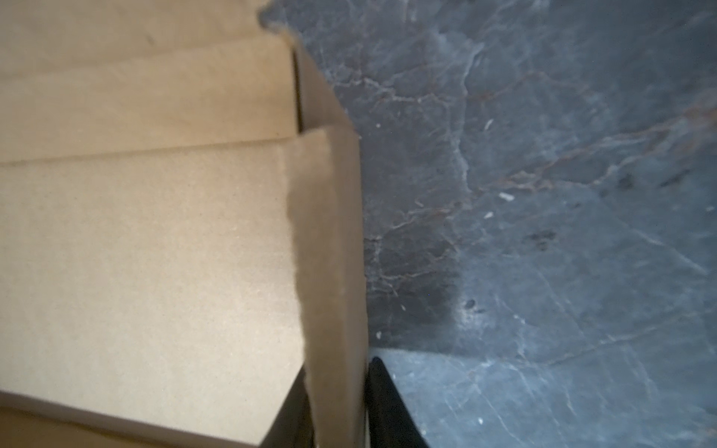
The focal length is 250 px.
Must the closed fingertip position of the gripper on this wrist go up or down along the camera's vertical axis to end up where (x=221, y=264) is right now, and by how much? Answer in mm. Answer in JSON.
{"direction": "up", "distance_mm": 36}

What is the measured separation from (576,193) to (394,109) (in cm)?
6.0

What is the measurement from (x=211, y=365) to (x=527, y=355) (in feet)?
0.418

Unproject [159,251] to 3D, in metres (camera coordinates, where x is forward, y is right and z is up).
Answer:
(0.096, -0.070, -0.010)

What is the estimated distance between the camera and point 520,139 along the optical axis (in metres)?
0.075

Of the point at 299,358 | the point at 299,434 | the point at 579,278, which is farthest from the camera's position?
the point at 299,358

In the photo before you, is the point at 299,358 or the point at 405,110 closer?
the point at 405,110

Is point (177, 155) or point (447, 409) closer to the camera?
point (177, 155)

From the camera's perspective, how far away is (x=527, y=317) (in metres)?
0.089

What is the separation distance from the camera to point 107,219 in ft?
0.314

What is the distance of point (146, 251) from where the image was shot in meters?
0.097

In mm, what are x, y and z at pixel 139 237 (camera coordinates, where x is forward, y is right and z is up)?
(96, -77, -4)

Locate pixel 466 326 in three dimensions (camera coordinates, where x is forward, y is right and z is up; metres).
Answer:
(0.094, 0.047, -0.036)

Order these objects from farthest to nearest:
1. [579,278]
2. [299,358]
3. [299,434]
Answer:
[299,358], [579,278], [299,434]

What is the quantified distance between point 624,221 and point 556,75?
0.151 feet

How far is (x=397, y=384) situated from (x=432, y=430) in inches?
1.03

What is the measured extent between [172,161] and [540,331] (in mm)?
139

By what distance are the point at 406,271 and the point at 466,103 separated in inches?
2.19

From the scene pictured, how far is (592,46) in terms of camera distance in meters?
0.066

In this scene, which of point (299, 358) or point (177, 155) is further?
point (299, 358)

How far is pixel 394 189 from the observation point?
0.086 meters

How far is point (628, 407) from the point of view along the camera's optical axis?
90 millimetres

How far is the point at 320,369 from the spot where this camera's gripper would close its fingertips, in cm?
3.1

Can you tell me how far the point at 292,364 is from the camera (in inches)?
4.17

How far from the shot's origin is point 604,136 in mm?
71

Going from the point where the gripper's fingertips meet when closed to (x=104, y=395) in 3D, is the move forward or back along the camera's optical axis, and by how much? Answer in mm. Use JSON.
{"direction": "forward", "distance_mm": 34}

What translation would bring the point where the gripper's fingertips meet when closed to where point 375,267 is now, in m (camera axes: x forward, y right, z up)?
(0.001, 0.013, 0.035)
